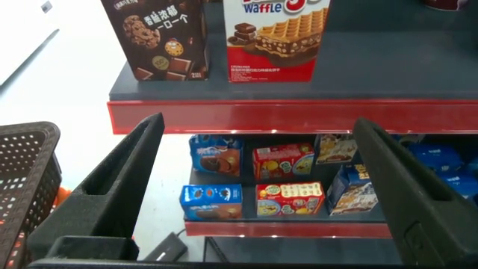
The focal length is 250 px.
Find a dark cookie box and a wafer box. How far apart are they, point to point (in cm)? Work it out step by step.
Dark cookie box: pixel (158, 26), depth ≈ 23.2 cm
Wafer box: pixel (274, 28), depth ≈ 22.5 cm
Offset in the image plane ≈ 10.9 cm
Depth offset = 23.2 − 22.5 = 0.7 cm
Total distance = √(offset in the image plane² + depth offset²) = √(10.9² + 0.7²) = 10.9 cm
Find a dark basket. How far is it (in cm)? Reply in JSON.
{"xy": [40, 176], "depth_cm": 29.8}
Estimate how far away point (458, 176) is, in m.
0.519
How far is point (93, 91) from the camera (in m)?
1.476
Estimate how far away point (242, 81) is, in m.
0.277
